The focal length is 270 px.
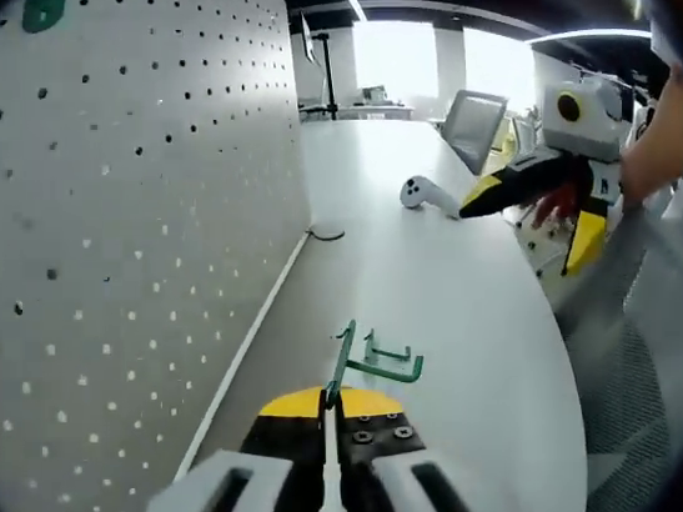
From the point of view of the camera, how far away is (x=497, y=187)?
0.604 ft

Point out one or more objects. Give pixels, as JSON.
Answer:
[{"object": "green hook", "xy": [367, 357]}]

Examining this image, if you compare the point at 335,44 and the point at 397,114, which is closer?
the point at 397,114

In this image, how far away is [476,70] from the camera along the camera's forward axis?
12.612 feet

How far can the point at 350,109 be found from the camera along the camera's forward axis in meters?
3.006

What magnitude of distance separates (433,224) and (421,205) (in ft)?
0.250

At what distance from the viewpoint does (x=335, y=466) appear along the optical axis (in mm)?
151

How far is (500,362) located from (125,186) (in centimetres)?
32.7

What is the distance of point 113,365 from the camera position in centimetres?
9.4

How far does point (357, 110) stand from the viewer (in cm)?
300.2

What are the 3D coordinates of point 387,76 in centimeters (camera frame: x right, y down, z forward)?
(94.7, -348.0, 422.5)

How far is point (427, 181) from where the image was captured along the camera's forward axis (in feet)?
1.499

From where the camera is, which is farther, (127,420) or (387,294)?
(387,294)

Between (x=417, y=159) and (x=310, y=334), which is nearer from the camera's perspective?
(x=310, y=334)

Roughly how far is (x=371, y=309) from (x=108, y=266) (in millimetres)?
250

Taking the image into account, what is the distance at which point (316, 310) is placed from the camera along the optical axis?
28.8 cm

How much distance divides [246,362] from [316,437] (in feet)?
0.638

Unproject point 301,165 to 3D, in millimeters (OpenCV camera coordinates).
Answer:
(-57, -132, 367)
